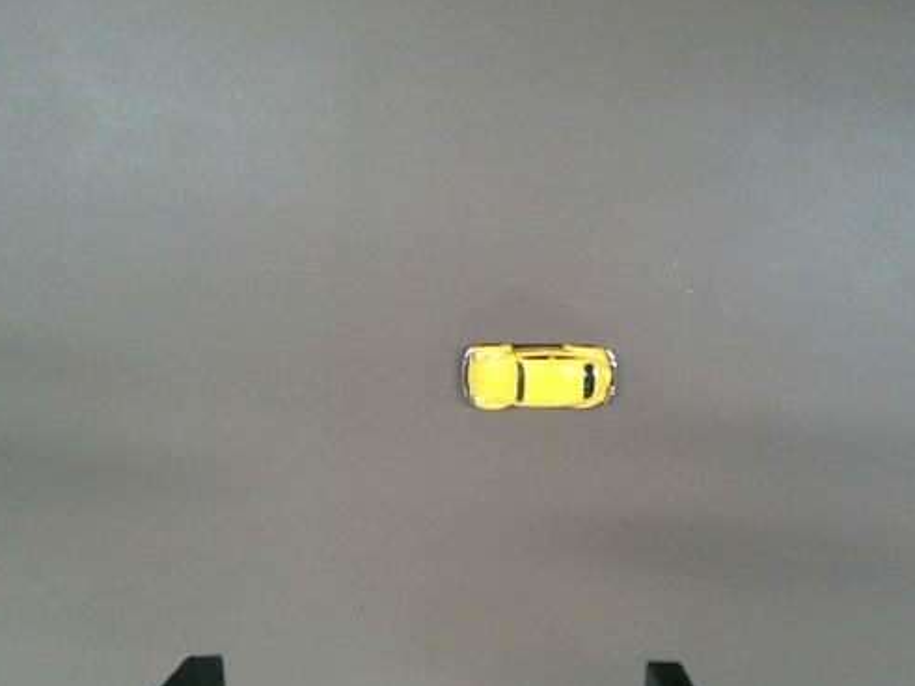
tiny yellow beetle car (x, y) = (537,375)
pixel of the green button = no green button visible
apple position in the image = apple not visible
